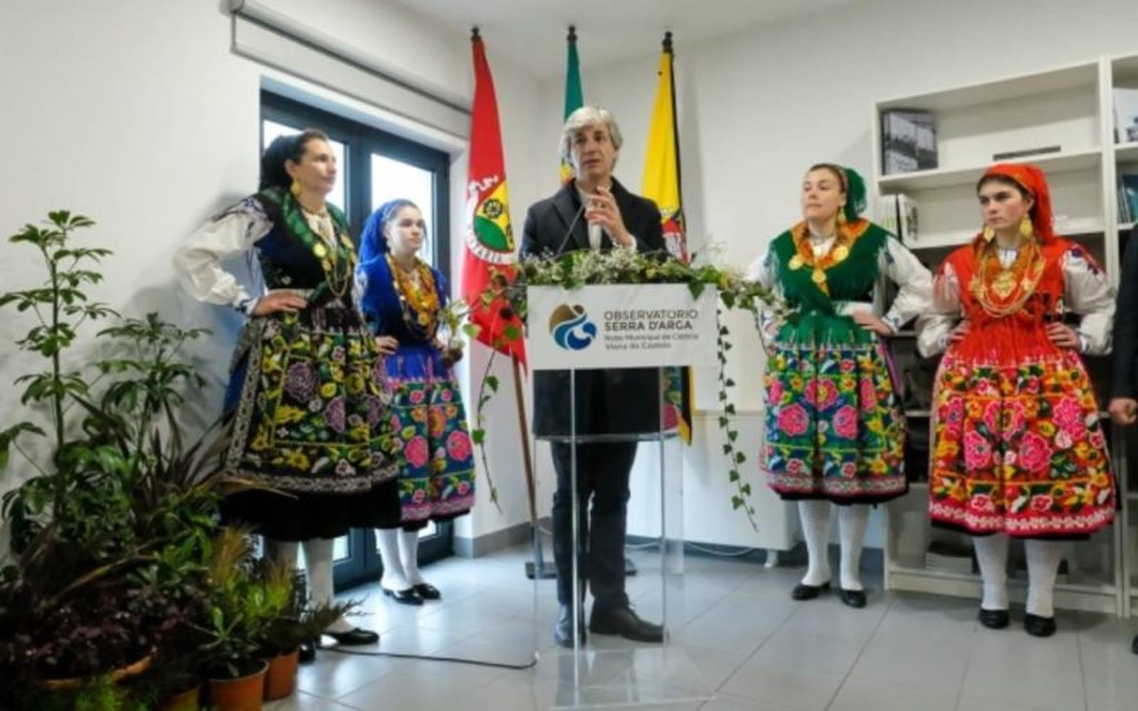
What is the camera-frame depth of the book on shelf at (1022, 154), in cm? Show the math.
Opposite edges: (991, 158), (1061, 148)
True size across the line of sight ≈ 26.7 cm
Size in pixels = √((1061 − 991)² + (158 − 148)²) = 71 px
Focal length ≈ 760 px
Distance = focal length × true size ÷ size in pixels = 760 × 26.7 ÷ 71 = 285.8 cm
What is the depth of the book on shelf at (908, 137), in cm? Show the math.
Opposite edges: (906, 107), (906, 173)
True size across the line of sight ≈ 26.0 cm
Size in pixels = 173 − 107 = 66 px
Distance = focal length × true size ÷ size in pixels = 760 × 26.0 ÷ 66 = 299.4 cm
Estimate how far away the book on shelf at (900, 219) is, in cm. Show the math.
Opposite edges: (904, 194), (904, 243)
True size across the line of sight ≈ 19.1 cm
Size in pixels = 243 − 194 = 49 px
Distance = focal length × true size ÷ size in pixels = 760 × 19.1 ÷ 49 = 296.2 cm
